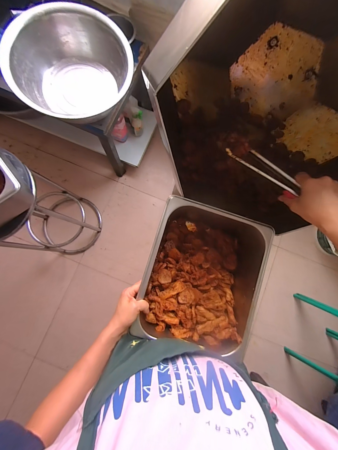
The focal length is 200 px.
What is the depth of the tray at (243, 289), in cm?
51.5
